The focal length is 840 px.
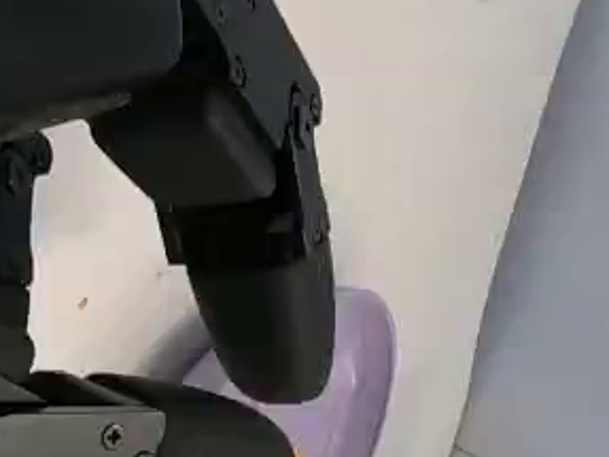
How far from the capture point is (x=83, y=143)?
211 mm

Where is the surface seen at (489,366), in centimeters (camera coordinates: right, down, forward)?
(13.6, 10.4, 64.3)

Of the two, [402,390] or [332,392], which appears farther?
[402,390]

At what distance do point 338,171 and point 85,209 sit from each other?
0.14m

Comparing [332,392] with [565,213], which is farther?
[565,213]

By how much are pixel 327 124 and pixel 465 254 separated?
9.21 inches

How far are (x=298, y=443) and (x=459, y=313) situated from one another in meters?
0.21

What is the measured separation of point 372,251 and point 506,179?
0.589 feet

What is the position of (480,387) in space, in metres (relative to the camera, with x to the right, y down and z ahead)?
(0.132, 0.122, 0.651)

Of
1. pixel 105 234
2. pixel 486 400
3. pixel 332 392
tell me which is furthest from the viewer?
pixel 486 400

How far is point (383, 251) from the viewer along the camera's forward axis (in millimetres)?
413

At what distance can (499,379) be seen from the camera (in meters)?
0.64

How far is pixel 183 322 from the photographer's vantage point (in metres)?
0.28

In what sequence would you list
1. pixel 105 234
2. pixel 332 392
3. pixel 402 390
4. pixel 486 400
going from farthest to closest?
pixel 486 400 > pixel 402 390 > pixel 332 392 > pixel 105 234

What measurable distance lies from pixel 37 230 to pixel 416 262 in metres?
0.28

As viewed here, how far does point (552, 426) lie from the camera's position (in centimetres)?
62.0

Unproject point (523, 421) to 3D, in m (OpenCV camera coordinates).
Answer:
(0.160, 0.144, 0.635)

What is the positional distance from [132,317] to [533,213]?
0.40 meters

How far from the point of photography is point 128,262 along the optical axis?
0.799ft

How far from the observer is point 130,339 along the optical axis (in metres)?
0.26

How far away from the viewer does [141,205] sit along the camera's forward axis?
240mm

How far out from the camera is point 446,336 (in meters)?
0.56
